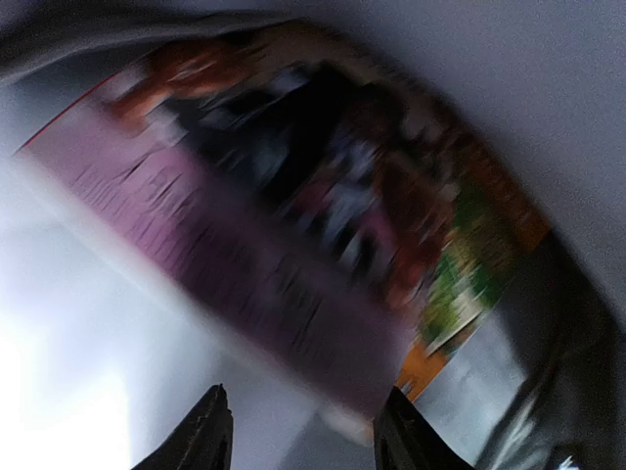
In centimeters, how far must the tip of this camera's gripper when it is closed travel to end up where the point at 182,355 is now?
5.7

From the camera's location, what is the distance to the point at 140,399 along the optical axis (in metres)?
0.110

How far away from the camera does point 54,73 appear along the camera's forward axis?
0.367 ft

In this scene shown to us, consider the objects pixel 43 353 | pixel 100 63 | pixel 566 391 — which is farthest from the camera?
pixel 566 391

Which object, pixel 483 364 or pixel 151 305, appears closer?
pixel 151 305

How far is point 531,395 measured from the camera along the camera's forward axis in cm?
15.1

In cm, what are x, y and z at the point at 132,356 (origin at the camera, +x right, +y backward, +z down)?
(-6.7, -11.3, 4.7)

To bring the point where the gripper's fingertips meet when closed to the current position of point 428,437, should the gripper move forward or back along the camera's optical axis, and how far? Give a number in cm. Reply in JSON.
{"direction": "back", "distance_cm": 2.9}

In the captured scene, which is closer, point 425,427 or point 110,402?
point 425,427

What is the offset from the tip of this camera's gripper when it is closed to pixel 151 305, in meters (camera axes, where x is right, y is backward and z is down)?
(-0.061, -0.027, -0.024)

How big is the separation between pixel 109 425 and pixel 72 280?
0.059 metres

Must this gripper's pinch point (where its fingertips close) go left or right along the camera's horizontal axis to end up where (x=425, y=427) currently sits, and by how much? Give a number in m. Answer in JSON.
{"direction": "right", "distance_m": 0.029}

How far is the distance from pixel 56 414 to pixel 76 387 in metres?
0.016

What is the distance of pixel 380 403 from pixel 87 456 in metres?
0.116

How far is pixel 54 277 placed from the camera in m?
0.103

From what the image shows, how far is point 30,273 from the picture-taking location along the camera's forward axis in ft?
0.322

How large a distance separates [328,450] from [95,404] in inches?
3.91

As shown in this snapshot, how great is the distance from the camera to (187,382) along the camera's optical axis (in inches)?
4.76

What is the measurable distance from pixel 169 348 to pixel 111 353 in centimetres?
2.4

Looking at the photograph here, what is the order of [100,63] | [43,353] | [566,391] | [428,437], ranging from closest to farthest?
[428,437]
[43,353]
[100,63]
[566,391]

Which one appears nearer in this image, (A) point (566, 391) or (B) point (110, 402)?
(B) point (110, 402)

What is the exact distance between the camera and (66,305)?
0.104m

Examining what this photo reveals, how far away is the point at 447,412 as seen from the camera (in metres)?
0.144

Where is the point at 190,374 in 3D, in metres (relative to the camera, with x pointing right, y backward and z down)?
(-0.046, -0.122, 0.056)

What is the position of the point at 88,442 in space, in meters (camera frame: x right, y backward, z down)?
(-0.085, -0.095, 0.081)

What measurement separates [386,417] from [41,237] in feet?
0.444

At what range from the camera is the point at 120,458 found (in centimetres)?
10.0
